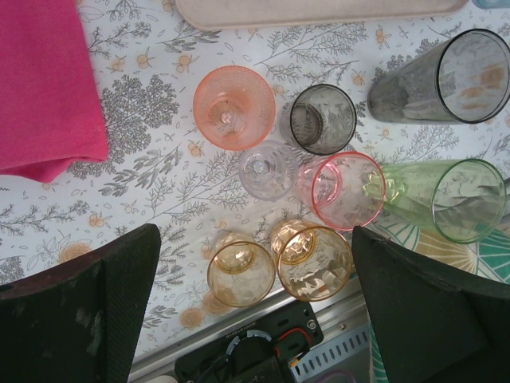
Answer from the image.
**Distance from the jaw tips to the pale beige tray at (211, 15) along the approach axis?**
0.307 meters forward.

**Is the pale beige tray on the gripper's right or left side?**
That's left.

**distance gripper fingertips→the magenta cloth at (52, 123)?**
The fingertips are 0.285 meters from the magenta cloth.

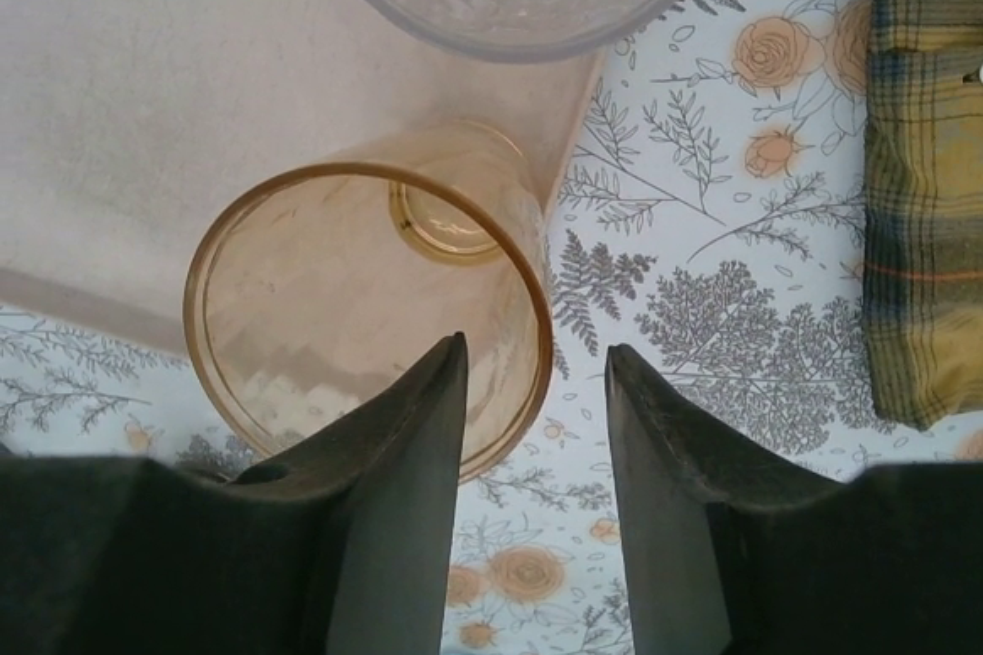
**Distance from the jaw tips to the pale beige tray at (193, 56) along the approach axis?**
0.151 meters forward.

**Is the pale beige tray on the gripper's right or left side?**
That's left.

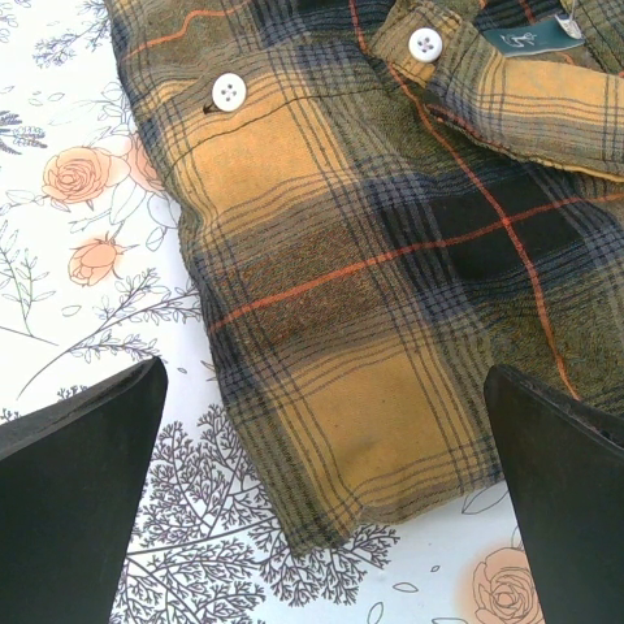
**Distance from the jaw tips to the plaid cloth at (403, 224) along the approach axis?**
0.040 meters forward.

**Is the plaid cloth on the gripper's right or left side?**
That's right.

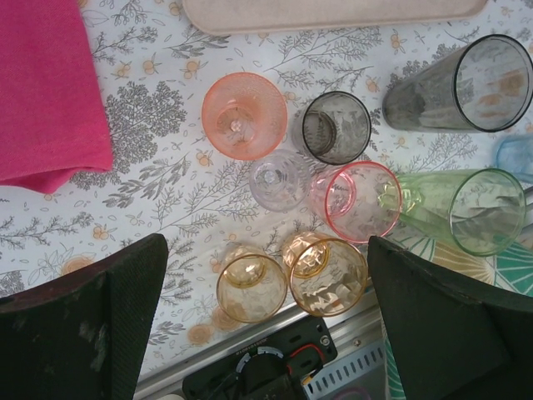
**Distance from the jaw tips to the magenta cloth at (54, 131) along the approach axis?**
0.176 meters forward.

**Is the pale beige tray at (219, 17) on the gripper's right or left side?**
That's left.

